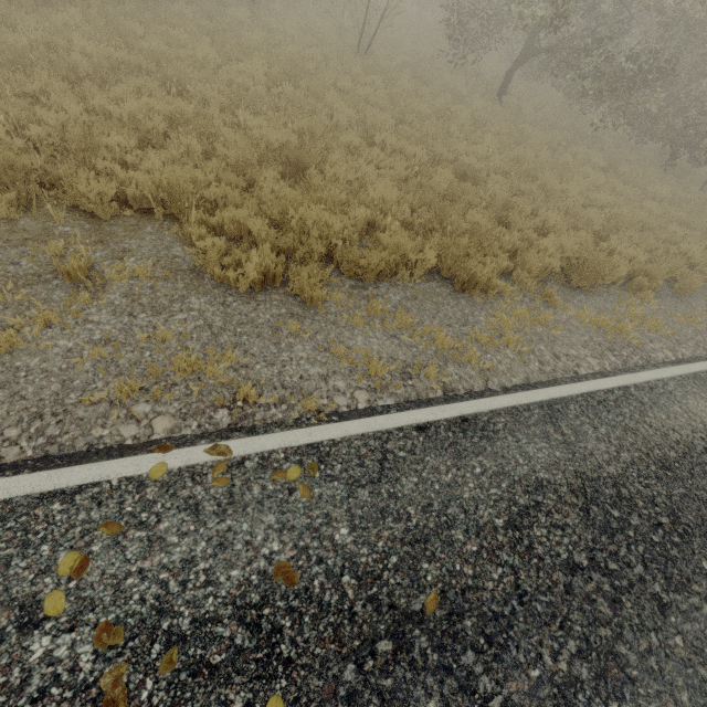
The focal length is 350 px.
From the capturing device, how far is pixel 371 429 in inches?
142

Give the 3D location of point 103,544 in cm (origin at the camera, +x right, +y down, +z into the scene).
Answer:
(-173, 132, 244)

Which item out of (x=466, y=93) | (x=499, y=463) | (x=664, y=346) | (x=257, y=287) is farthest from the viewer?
(x=466, y=93)

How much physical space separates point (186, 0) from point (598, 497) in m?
17.2

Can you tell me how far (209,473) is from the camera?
9.61 ft

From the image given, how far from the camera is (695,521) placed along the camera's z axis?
380cm

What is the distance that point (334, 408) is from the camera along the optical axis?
379 centimetres

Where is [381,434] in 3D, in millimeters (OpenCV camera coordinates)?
(286, 823, 3584)

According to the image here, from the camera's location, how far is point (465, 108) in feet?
39.7

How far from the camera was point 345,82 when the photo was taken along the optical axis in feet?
35.6

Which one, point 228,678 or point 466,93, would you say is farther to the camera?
point 466,93

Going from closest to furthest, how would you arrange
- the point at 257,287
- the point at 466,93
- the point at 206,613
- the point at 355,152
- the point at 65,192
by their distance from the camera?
the point at 206,613 < the point at 257,287 < the point at 65,192 < the point at 355,152 < the point at 466,93

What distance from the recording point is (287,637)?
7.70 feet

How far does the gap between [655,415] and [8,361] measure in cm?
751

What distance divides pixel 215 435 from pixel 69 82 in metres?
8.06

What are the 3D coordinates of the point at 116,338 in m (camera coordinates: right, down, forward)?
(-2.47, -0.16, 3.69)

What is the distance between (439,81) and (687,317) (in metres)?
14.1

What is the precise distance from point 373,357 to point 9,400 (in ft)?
11.6

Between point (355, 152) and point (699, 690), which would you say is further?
point (355, 152)

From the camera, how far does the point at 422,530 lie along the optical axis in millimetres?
3029

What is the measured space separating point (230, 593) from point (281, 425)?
1391 mm

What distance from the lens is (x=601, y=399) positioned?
15.8 feet

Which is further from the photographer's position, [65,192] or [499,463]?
[65,192]
